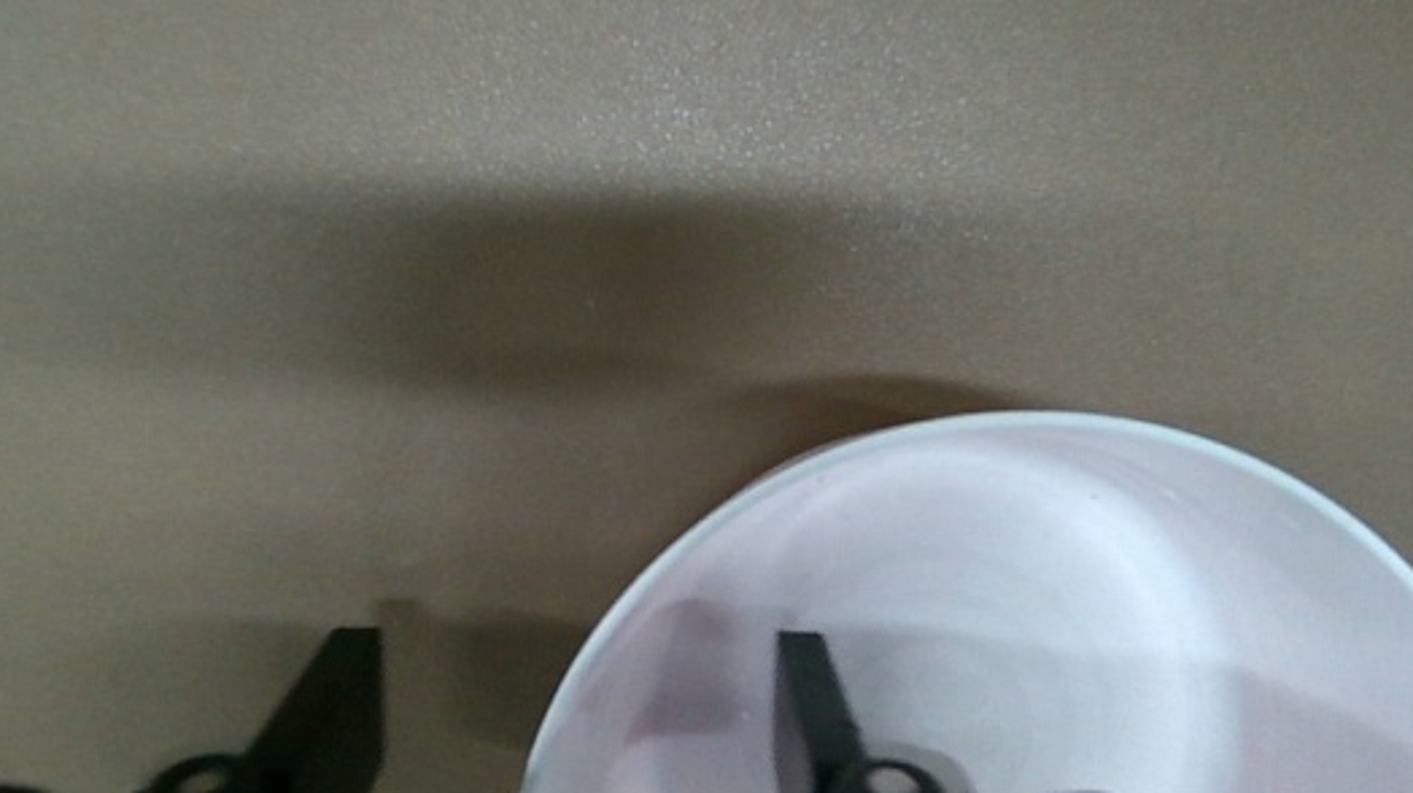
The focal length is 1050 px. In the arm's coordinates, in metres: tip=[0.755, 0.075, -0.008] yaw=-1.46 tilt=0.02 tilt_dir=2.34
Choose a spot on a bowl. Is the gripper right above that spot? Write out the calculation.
Bowl: at (1069, 678)
Spot straight below the gripper: (576, 679)
Gap right in the image ≈ 0.073 m
Gap up in the image ≈ 0.004 m
Image right, in the arm's axes = (cos(yaw), sin(yaw)) = (cos(-1.46), sin(-1.46)) = (0.111, -0.994)
Image up, in the arm's axes = (-sin(yaw), cos(yaw)) = (0.994, 0.111)
Move = gap right × image right + gap up × image up = 0.073 × (0.111, -0.994) + 0.004 × (0.994, 0.111) = (0.012, -0.072) m
Target = tip + move = (0.755, 0.075) + (0.012, -0.072) = (0.767, 0.003) m
Distance to move = √(0.012² + (-0.072)²) = 0.073 m
Lined up (within 0.02 m)? 0.073 ≥ 0.02, so no
